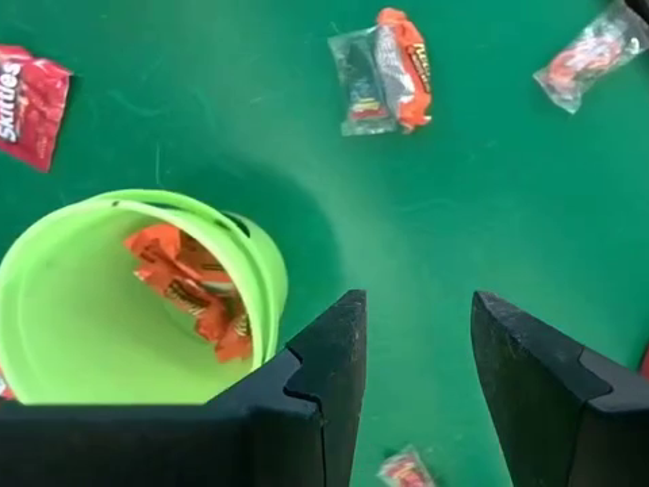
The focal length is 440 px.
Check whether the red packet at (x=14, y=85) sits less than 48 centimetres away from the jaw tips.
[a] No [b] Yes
[b]
